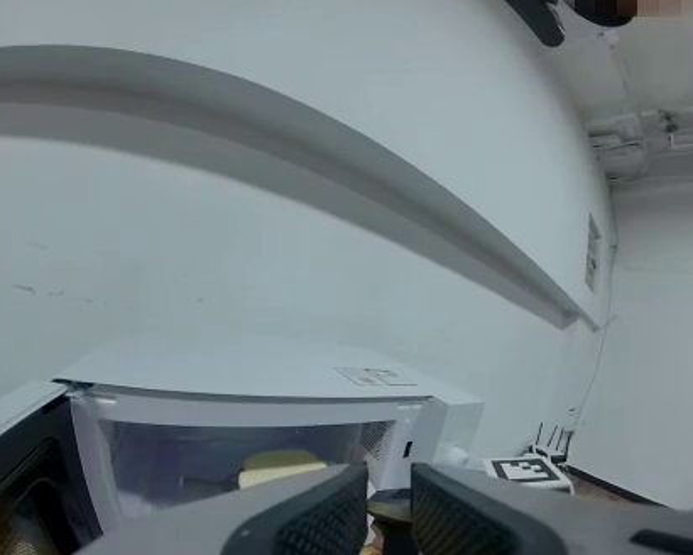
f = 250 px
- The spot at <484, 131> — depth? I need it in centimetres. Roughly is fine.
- 86 cm
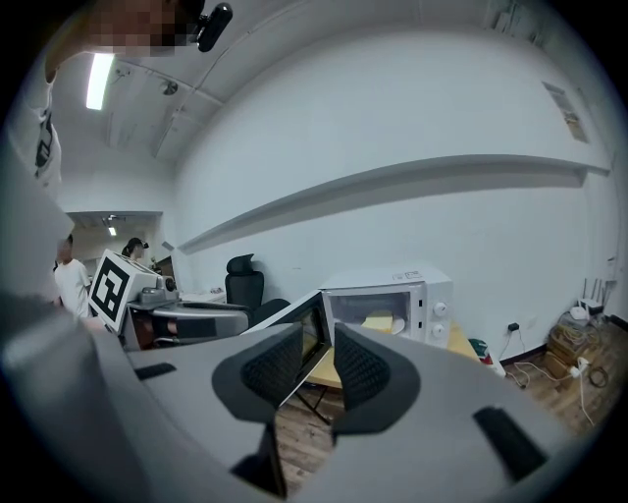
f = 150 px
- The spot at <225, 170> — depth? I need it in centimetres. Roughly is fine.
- 124 cm
